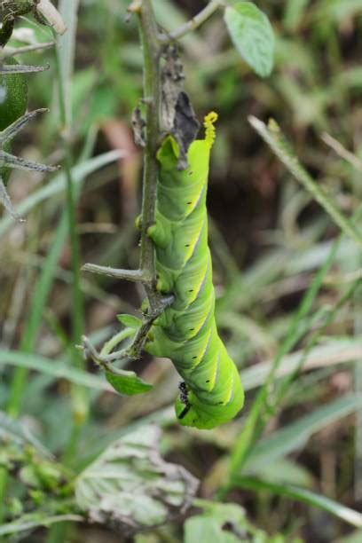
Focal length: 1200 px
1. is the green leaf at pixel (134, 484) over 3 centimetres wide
Yes
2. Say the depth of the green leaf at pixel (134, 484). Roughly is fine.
Roughly 43 centimetres
